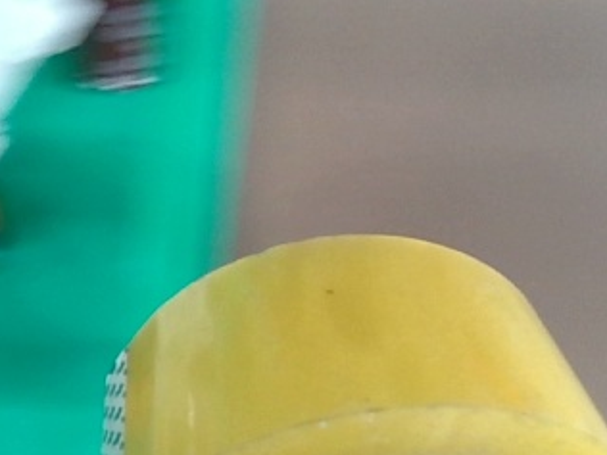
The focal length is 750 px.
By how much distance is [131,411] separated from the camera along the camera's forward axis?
13.8 centimetres

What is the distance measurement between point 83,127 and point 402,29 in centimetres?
13.2

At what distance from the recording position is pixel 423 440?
0.383ft

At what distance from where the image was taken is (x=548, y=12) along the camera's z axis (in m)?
0.336

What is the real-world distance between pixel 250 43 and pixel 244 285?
17.3cm

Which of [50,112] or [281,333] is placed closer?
[281,333]

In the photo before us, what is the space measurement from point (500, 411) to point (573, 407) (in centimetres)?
1.9

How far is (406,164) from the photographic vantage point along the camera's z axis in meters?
0.344

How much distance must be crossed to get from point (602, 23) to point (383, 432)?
0.284m

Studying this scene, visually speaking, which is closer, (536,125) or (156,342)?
(156,342)

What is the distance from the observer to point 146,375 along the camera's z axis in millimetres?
141

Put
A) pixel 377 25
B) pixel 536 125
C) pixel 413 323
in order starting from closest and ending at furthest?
pixel 413 323, pixel 377 25, pixel 536 125

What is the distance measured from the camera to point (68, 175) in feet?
0.939

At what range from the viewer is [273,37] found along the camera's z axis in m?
0.296

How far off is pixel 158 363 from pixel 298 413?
38mm

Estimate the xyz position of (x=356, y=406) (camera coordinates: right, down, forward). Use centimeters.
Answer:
(0.8, 2.7, 11.4)

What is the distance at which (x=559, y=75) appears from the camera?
0.352 m

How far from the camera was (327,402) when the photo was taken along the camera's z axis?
0.377ft

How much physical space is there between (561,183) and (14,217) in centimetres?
25.5

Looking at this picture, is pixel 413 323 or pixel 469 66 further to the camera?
pixel 469 66

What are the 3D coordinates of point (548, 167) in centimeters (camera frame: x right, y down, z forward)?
(11.2, -2.6, 37.3)

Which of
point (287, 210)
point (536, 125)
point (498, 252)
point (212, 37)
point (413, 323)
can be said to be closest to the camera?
point (413, 323)

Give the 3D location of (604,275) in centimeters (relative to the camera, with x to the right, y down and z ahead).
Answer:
(15.6, 2.7, 42.0)
